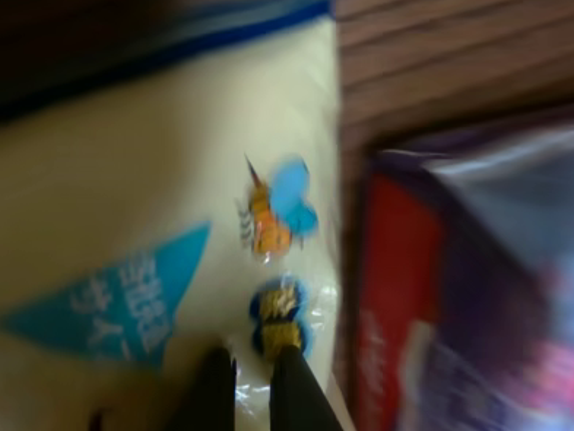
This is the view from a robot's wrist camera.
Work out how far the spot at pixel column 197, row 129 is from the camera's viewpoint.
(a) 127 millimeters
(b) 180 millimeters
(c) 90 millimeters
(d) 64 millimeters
c
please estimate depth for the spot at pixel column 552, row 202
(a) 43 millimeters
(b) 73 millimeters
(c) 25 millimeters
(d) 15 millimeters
b
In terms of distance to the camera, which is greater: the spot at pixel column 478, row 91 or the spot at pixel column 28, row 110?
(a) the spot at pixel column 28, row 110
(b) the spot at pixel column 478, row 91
b
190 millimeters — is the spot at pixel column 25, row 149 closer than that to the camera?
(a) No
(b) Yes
b
